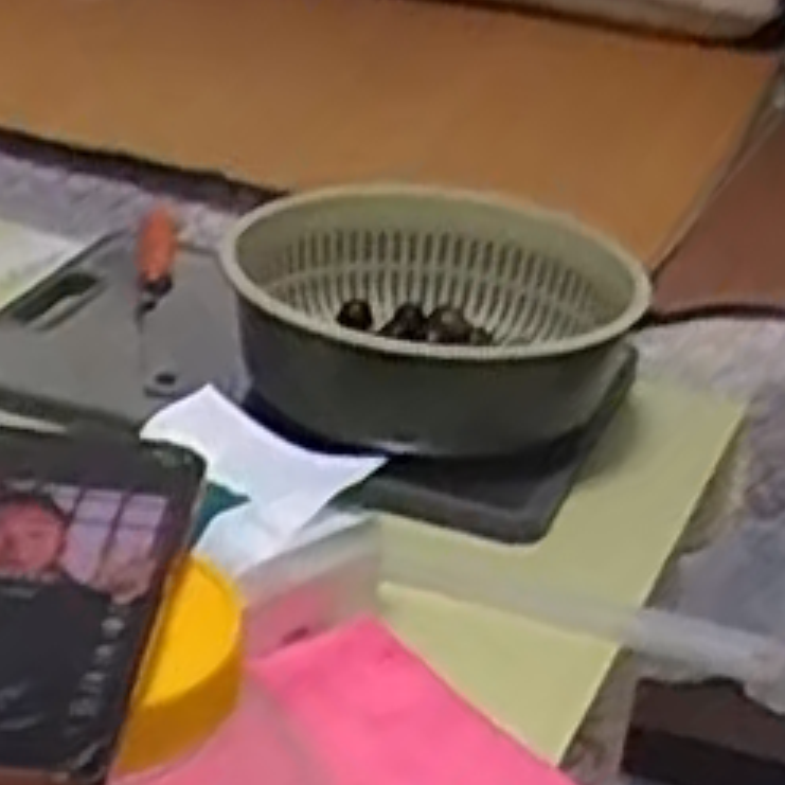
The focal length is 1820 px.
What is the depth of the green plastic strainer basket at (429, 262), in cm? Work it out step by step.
Edges: (221, 267), (653, 292)
True size ≈ 24.1 cm
Apparent size = sqrt((653 - 221)^2 + (292 - 267)^2) = 433 px
Distance = focal length * true size / apparent size = 1820 * 24.1 / 433 = 101.3 cm
